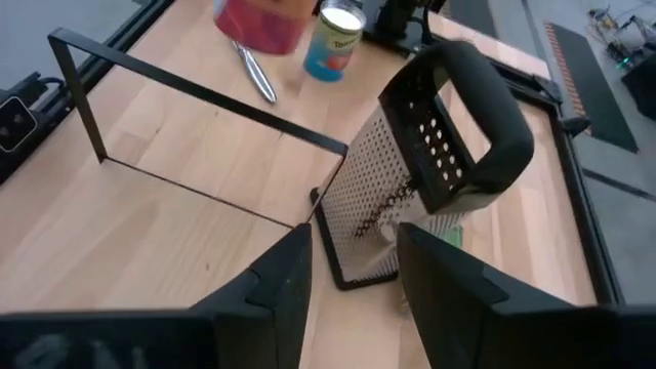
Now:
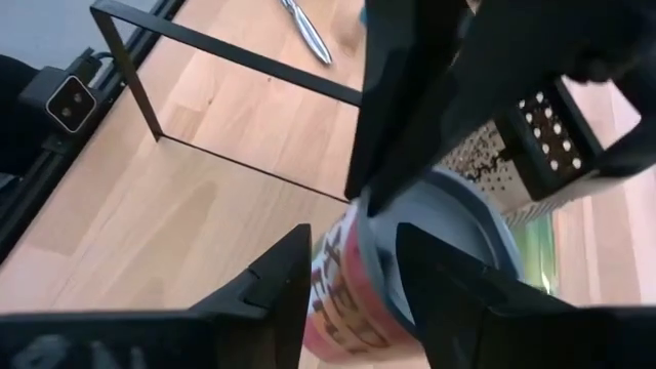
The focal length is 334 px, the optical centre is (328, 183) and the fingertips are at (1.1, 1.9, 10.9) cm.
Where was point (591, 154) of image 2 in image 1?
[467, 168]
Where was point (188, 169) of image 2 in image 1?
[130, 190]
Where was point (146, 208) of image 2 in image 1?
[83, 225]
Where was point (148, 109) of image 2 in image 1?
[94, 131]
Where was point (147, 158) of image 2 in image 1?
[89, 178]
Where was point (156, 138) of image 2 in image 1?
[100, 160]
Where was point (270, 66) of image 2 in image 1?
[219, 99]
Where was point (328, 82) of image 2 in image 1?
[273, 116]
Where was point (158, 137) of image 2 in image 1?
[102, 160]
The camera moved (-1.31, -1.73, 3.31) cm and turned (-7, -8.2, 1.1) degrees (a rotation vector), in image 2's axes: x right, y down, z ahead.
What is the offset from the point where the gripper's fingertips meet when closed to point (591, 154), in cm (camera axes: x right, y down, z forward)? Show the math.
In image 1: (467, 168)
Lens distortion: small
Without the rotation = (467, 168) rotated by (7, 8.2, -1.1) degrees = (529, 120)
Parallax in x = 529 - 591 = -62 px
Pixels from centre = 529 - 328 = 201 px
Depth = (focal length * move right - pixels from centre * move ahead) / parallax = (334 * (-1.31) - 201 * 3.31) / (-62) = (-437.54 - 665.31) / (-62) = -1102.85 / (-62) = 17.8 cm
Right of the camera ≈ 14.3 cm
Down from the camera ≈ -1.6 cm
From the fingertips = (right, down, depth) - fingertips = (14.3, -1.6, 17.8) - (1.1, 1.9, 10.9) = (13.2, -3.5, 6.9) cm
If I closed now, would that point be between the fingertips? no
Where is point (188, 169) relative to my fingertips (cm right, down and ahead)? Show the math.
In image 1: (130, 190)
Lens distortion: small
Without the rotation = (130, 190) rotated by (7, 8.2, -1.1) degrees = (189, 153)
Parallax in y = 153 - 169 = -16 px
Pixels from centre = 153 - 183 = -30 px
Depth = (focal length * move down - pixels from centre * move ahead) / parallax = (334 * (-1.73) - (-30) * 3.31) / (-16) = (-577.82 - (-99.3)) / (-16) = -478.52 / (-16) = 29.9 cm
Right of the camera = (x - centre x) * depth / focal length = (188 - 328) * 29.9 / 334 = -12.5 cm
Down from the camera = (y - centre y) * depth / focal length = (169 - 183) * 29.9 / 334 = -1.3 cm
From the fingertips = (right, down, depth) - fingertips = (-12.5, -1.3, 29.9) - (1.1, 1.9, 10.9) = (-13.6, -3.2, 19.0) cm
If I closed now, would that point be between the fingertips? no
